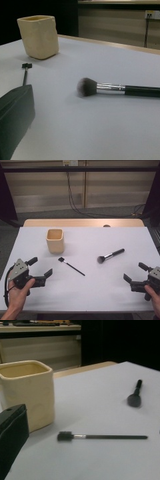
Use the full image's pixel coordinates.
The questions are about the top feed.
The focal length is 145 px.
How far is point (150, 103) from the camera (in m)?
0.242
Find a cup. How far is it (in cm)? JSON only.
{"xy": [39, 31], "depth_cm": 37.4}
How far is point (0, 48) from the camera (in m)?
0.532
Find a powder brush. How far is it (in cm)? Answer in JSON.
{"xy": [123, 88], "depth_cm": 25.6}
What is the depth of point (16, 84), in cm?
31.0
